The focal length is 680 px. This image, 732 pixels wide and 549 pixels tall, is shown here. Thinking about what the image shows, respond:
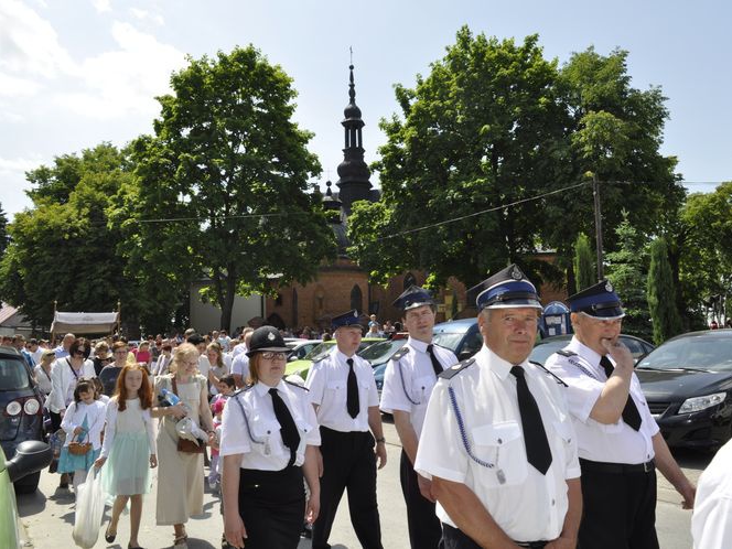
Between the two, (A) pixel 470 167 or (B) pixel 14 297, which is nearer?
(A) pixel 470 167

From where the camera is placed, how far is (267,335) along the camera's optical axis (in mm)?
4260

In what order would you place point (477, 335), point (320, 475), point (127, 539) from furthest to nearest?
point (477, 335)
point (127, 539)
point (320, 475)

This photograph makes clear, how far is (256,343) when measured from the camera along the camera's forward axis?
420 cm

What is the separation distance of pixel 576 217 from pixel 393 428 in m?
18.9

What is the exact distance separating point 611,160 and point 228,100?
18.4m

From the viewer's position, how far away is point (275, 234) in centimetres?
3326

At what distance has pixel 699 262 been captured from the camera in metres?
43.0

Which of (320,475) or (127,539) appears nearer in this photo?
(320,475)

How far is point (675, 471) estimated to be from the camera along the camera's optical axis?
375 centimetres

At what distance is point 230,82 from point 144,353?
19127mm

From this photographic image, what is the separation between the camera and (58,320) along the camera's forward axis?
98.2 feet

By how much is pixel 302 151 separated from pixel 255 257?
6227 millimetres

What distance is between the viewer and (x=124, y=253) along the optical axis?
3412 cm

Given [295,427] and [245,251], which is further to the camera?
[245,251]

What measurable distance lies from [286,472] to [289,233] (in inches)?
1199

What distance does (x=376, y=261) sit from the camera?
3381cm

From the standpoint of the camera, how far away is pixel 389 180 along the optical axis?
33642 millimetres

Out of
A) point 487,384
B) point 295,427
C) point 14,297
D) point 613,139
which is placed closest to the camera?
point 487,384

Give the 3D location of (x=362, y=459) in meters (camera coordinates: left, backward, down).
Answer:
(0.03, -5.35, 1.46)

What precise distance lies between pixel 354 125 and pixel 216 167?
3435cm

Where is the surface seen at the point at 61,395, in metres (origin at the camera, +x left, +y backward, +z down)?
(4.89, -10.91, 1.94)

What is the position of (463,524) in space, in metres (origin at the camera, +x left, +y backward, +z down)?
(-0.36, -2.51, 0.93)
